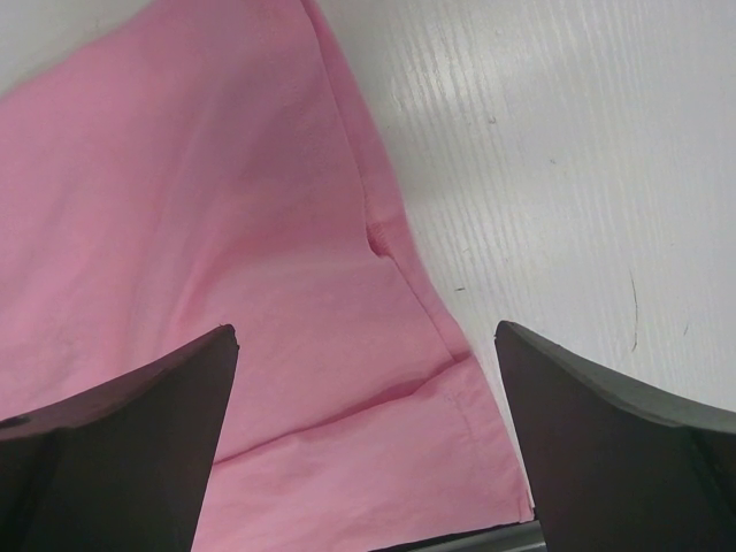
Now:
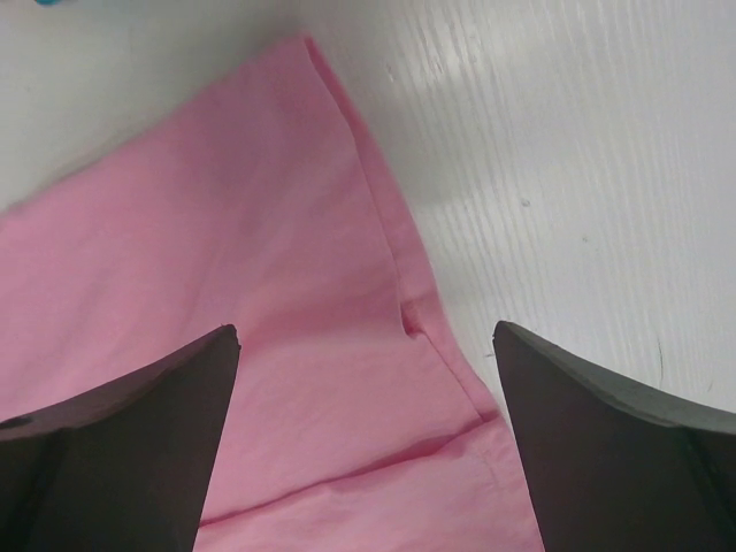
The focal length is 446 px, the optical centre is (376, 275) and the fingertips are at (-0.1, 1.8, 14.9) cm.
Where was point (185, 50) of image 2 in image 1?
out of view
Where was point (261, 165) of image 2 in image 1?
[226, 70]
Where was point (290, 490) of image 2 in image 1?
[258, 441]
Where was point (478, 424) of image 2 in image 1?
[450, 365]
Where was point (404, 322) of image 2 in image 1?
[371, 245]
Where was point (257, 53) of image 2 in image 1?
out of view
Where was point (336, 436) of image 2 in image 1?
[304, 377]
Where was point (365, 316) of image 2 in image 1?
[331, 239]
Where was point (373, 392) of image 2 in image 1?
[341, 327]
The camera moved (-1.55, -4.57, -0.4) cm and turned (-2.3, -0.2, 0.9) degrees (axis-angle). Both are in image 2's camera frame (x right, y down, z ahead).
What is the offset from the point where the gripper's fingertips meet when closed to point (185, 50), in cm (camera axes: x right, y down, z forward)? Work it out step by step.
Match in image 1: out of view, so can't triangulate
Estimated depth: about 17.0 cm
Right of the camera: about -7.4 cm
Down from the camera: about -8.7 cm
From the fingertips = (right, down, depth) - fingertips = (-7.4, -8.7, 17.0) - (-0.1, 1.8, 14.9) = (-7.3, -10.5, 2.1) cm
Between the fingers? no
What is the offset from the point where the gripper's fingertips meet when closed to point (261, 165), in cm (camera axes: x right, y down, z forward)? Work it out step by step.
Match in image 1: (226, 70)
Lens distortion: small
Without the rotation = (226, 70) rotated by (2.3, 0.2, -0.9) degrees = (221, 51)
Disparity in y = 51 - 165 = -114 px
Pixels from centre = 51 - 275 = -224 px
Depth = (focal length * move down - pixels from centre * move ahead) / disparity = (446 * (-4.57) - (-224) * (-0.4)) / (-114) = (-2038.22 - 89.6) / (-114) = -2127.82 / (-114) = 18.7 cm
Right of the camera = (x - centre x) * depth / focal length = (261 - 376) * 18.7 / 446 = -4.8 cm
Down from the camera = (y - centre y) * depth / focal length = (165 - 275) * 18.7 / 446 = -4.6 cm
From the fingertips = (right, down, depth) - fingertips = (-4.8, -4.6, 18.7) - (-0.1, 1.8, 14.9) = (-4.7, -6.4, 3.8) cm
Between the fingers? no
